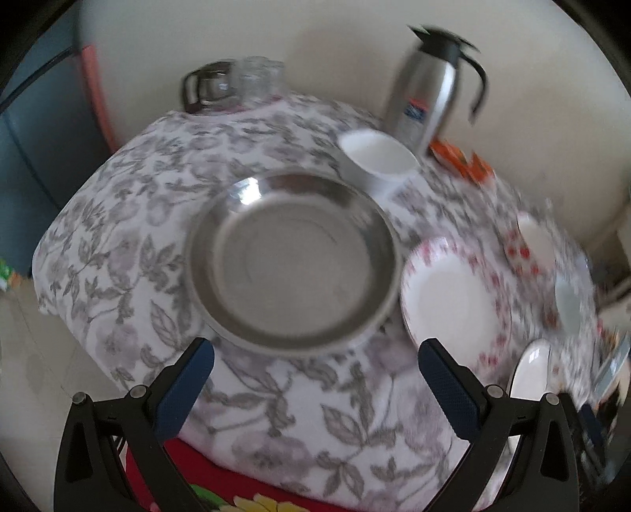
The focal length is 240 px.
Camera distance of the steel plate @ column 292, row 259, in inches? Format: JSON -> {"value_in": 10.8}
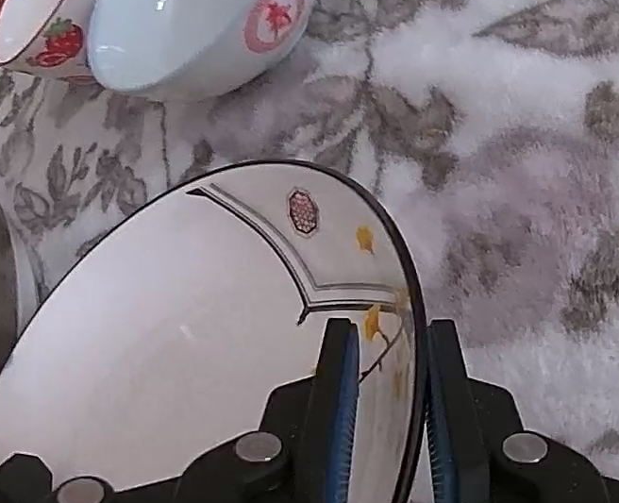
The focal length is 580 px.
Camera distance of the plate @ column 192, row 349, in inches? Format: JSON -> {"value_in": 7.7}
